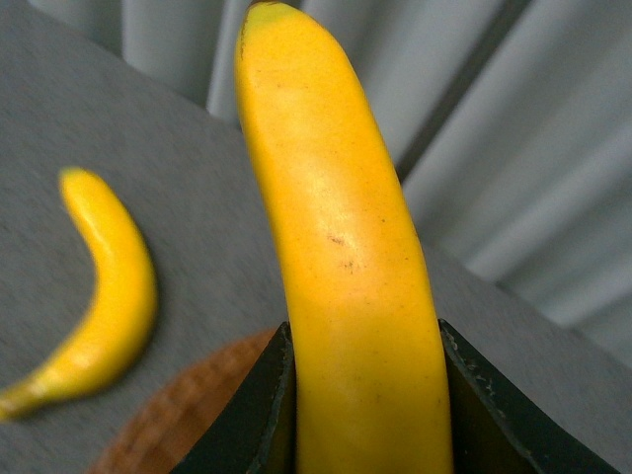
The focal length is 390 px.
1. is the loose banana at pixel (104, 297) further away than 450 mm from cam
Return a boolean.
False
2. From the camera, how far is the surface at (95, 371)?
23.7 cm.
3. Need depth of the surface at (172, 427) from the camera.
20.2 cm.
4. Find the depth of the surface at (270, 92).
8.9 cm.
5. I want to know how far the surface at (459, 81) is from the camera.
34.4 cm.
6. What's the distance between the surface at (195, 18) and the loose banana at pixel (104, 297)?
32.3 cm.
